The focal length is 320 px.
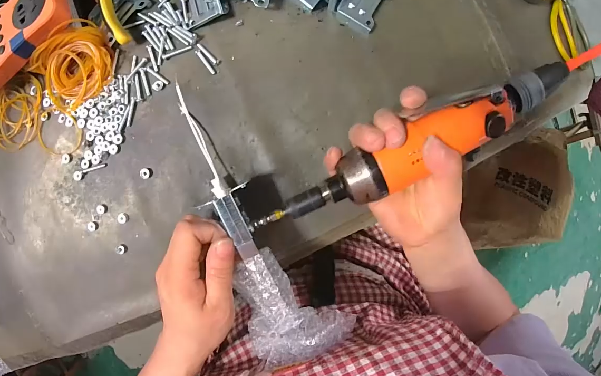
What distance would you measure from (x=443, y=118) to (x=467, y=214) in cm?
89.9

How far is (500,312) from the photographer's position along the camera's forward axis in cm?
27.5

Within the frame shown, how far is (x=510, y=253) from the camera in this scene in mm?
1181

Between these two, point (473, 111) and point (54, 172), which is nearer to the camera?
point (473, 111)

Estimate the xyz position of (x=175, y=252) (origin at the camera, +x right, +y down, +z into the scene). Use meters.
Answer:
(-0.086, 0.045, 0.208)

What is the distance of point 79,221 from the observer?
256 mm

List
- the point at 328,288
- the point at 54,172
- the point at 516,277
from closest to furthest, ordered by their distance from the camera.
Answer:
the point at 54,172 → the point at 328,288 → the point at 516,277

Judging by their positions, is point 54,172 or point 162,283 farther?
point 54,172

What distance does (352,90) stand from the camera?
0.28 metres

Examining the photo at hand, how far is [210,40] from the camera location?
10.23 inches

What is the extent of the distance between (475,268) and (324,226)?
150mm

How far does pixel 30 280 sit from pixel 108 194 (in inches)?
5.85

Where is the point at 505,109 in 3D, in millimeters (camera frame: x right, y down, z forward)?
(149, -55, 194)

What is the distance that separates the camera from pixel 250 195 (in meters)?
0.33

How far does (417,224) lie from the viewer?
0.24m

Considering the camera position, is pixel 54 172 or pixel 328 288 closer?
pixel 54 172

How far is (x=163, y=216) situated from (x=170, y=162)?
0.05 meters

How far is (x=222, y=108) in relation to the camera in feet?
0.87

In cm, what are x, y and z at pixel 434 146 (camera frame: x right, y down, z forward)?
(8.3, -2.5, 18.5)

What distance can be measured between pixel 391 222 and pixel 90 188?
0.27 metres

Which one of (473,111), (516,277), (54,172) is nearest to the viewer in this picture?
(473,111)

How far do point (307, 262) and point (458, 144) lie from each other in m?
0.22

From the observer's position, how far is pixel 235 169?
10.74 inches
